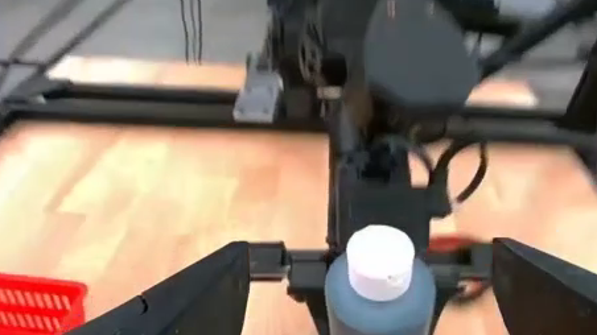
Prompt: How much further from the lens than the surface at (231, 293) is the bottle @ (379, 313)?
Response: ~82 mm

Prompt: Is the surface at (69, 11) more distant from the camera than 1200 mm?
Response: Yes

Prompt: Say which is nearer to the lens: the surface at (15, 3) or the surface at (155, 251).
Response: The surface at (155, 251)

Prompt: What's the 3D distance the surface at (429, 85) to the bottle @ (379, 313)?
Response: ~111 mm

